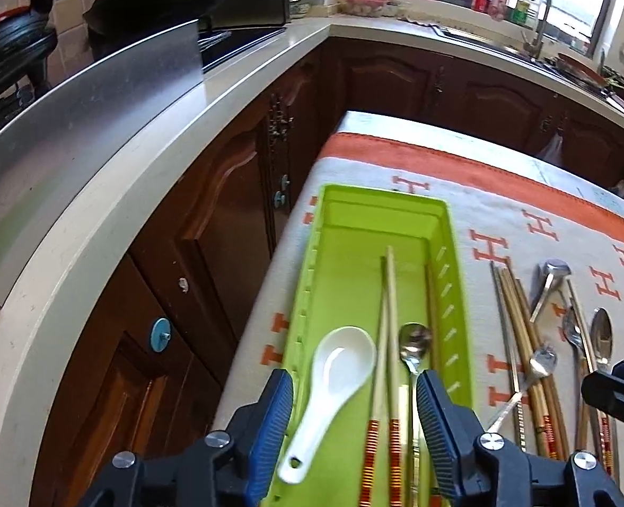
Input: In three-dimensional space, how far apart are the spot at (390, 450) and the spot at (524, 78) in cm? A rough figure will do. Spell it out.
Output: ninety-nine centimetres
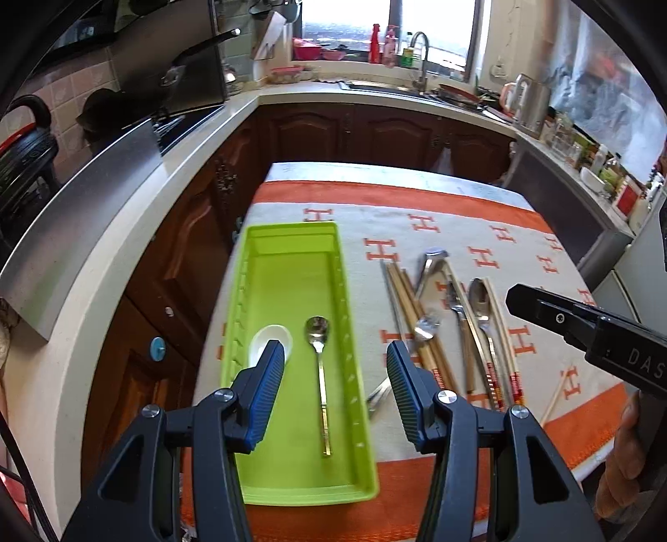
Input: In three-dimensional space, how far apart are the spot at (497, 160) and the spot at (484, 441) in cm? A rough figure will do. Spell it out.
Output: one hundred twenty-six centimetres
